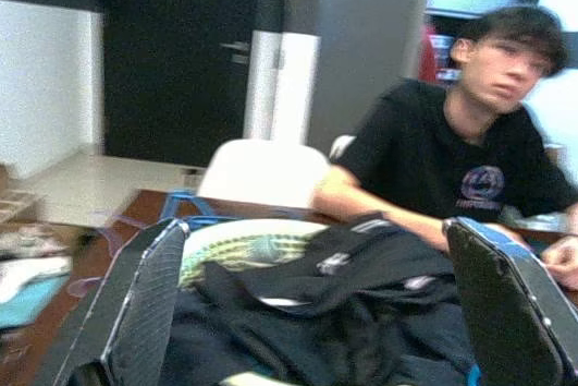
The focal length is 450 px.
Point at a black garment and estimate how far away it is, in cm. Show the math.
Location: (405, 157)
Edge pixels: (357, 132), (570, 184)
Size in pixels = √((570 − 357)² + (184 − 132)²) = 219 px
True size ≈ 50.5 cm
Distance = focal length × true size ÷ size in pixels = 450 × 50.5 ÷ 219 = 103.8 cm
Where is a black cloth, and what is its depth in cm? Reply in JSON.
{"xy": [359, 315], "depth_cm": 40.5}
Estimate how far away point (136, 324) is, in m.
0.078
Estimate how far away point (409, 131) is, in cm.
96.5
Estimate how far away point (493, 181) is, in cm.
101.4
